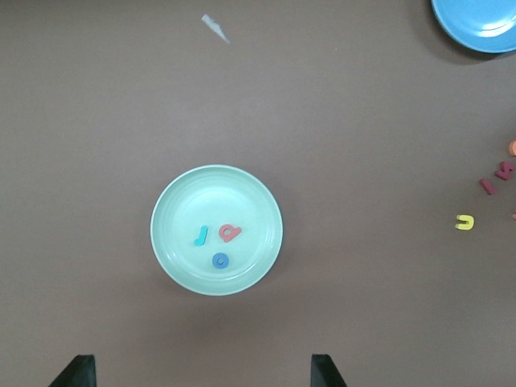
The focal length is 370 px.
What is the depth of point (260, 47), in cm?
54.2
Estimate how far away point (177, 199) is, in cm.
55.5
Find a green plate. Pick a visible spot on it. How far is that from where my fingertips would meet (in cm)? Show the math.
Where the fingertips would meet: at (204, 362), depth ≈ 16.4 cm
Green plate: at (212, 258), depth ≈ 56.9 cm
Ahead = object depth - fingertip depth = 56.9 - 16.4 = 40.5 cm
Right of the fingertips ≈ -1.3 cm
Down from the fingertips ≈ -0.9 cm
Total distance = sqrt(ahead^2 + right^2 + down^2) = sqrt(40.5^2 + (-1.3)^2 + (-0.9)^2) = 40.5 cm
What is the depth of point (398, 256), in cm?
58.1
